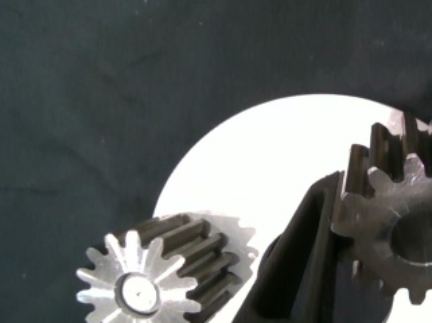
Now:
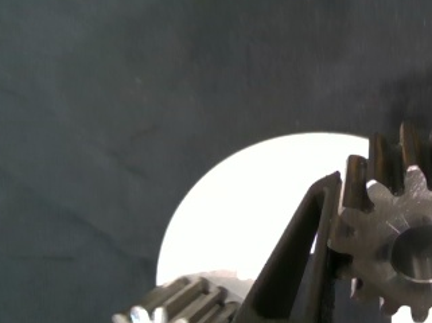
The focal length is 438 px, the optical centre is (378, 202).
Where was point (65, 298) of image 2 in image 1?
[44, 236]
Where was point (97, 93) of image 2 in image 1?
[99, 13]
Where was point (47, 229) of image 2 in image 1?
[31, 159]
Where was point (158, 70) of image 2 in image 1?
out of view
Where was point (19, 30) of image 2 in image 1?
out of view
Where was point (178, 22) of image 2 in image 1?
out of view
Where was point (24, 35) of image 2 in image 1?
out of view
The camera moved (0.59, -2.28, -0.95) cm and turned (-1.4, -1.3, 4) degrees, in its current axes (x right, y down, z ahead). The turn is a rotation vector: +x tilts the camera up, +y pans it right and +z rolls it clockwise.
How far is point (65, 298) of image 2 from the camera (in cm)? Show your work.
Same point in image 1: (44, 236)
Lens distortion: too large to triangulate
Depth ≈ 18.6 cm
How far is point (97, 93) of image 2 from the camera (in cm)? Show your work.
Same point in image 1: (99, 13)
Lens distortion: small
With the camera's turn undone = (99, 13) rotated by (1.4, 1.3, -4) degrees = (97, 23)
Disparity in y = 23 − 93 = -70 px
Pixels from centre = 23 − 202 = -179 px
Depth = (focal length × move down − pixels from centre × move ahead) / disparity = (438 × (-2.28) − (-179) × (-0.95)) / (-70) = (-998.64 − 170.05) / (-70) = -1168.69 / (-70) = 16.7 cm
